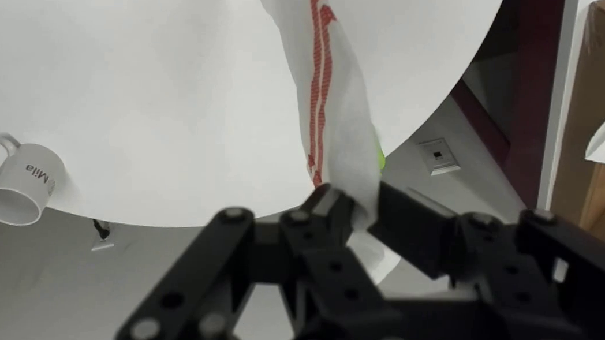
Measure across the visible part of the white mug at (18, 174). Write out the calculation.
True span: about 12.1 cm
Edges: (7, 223), (26, 144)
Span in the image = sqrt((26 - 7)^2 + (223 - 144)^2) = 81 px
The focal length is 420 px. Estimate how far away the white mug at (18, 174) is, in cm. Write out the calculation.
Distance from the camera = focal length * true span / span in the image = 420 * 12.1 / 81 = 62.7 cm
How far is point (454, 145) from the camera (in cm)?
104.2
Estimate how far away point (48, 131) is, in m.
0.64
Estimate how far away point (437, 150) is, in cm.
104.4
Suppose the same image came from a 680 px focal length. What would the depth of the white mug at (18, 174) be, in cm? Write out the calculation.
Distance from the camera = focal length * true span / span in the image = 680 * 12.1 / 81 = 101.6 cm
